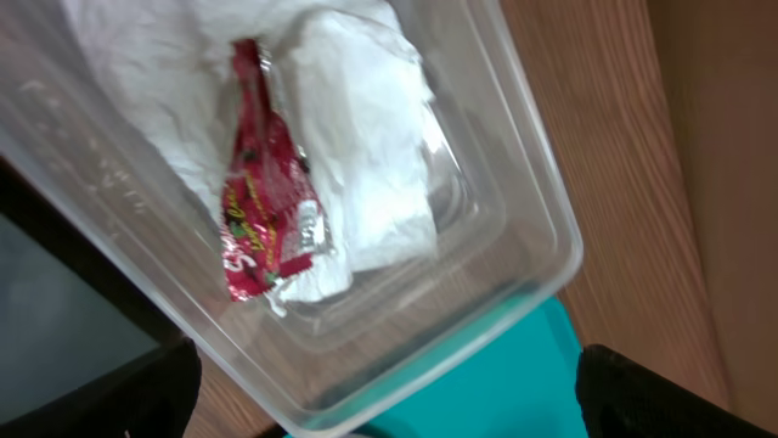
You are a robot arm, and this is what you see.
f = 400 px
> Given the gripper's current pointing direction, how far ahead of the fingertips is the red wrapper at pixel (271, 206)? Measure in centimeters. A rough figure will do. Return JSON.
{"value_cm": 12}
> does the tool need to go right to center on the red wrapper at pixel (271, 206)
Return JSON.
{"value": false}
